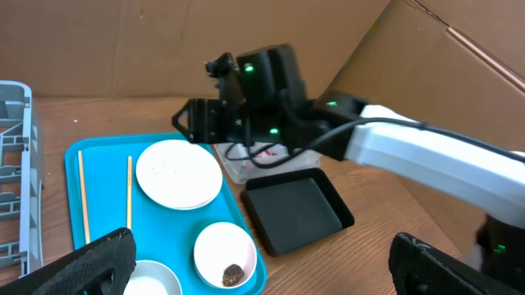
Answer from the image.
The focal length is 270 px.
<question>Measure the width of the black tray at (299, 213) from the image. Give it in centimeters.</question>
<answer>18.4 centimeters</answer>
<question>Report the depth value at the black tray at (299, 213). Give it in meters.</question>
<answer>0.681 meters</answer>
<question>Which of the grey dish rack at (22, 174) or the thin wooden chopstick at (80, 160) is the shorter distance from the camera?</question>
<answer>the grey dish rack</answer>
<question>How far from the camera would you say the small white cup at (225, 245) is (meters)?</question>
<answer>0.522 meters</answer>
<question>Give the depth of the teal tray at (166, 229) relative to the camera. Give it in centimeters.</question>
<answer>51.3 centimeters</answer>
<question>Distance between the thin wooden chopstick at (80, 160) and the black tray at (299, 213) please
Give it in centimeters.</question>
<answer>50.2 centimeters</answer>
